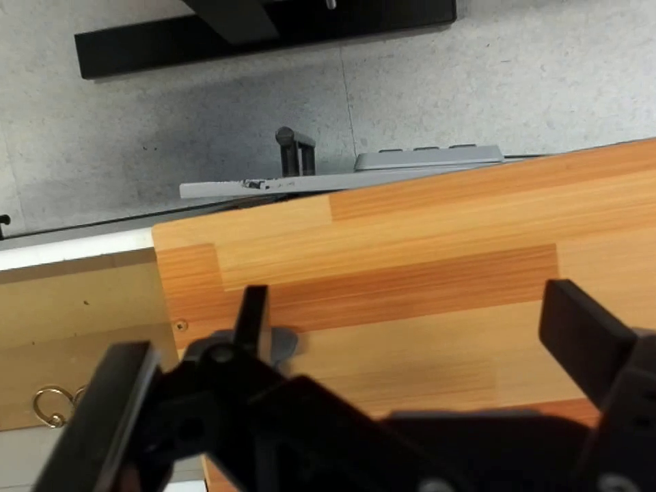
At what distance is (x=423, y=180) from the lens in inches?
11.26

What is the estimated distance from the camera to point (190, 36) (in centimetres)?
84.4

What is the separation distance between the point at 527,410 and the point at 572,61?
0.719 meters

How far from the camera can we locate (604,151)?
0.899 ft

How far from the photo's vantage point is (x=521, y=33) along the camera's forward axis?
830mm

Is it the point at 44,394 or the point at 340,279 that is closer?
the point at 340,279

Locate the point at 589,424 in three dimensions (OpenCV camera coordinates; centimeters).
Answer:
(15.4, 10.5, 29.5)

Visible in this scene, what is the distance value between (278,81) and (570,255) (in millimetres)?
672

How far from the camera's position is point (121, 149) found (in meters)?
0.886

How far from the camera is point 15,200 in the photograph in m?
0.914

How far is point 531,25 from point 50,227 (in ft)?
2.978

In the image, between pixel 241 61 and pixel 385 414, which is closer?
pixel 385 414

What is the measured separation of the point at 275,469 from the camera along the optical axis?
0.098 m

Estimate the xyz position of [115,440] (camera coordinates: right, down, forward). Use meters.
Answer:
(-0.036, 0.033, 0.086)

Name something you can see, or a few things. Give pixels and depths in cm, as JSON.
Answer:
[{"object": "stuffed animal", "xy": [282, 344], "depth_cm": 30.6}]

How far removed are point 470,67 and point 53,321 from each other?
72.8 centimetres

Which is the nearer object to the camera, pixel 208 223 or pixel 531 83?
pixel 208 223

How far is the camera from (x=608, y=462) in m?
0.073
